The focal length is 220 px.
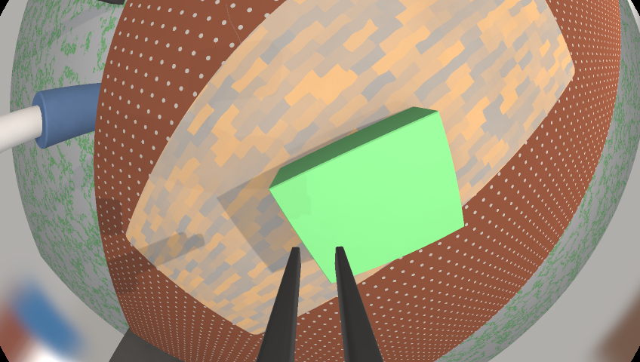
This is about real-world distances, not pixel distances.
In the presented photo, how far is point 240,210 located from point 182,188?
61 millimetres

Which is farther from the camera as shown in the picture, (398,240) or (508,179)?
(508,179)

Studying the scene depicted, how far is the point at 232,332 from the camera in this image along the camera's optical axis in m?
0.270

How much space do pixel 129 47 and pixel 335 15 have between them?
191mm

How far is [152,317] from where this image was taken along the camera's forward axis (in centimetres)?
28.4

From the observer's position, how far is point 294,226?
143 millimetres

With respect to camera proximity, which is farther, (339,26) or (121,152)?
(121,152)

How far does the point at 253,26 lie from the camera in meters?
0.132

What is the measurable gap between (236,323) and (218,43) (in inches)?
13.01

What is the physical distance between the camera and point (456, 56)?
135 millimetres

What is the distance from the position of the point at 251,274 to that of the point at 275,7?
247 mm

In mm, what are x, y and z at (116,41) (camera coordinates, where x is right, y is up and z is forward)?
(-203, 139, 125)

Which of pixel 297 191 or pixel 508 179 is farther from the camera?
pixel 508 179

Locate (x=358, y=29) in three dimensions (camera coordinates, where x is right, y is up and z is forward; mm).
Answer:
(27, 108, 133)

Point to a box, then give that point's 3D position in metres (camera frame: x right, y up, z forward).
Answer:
[373,192], at (0.033, -0.007, 0.133)

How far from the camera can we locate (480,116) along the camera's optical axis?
152mm

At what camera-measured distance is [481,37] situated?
0.126 meters

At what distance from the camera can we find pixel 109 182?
0.593 ft
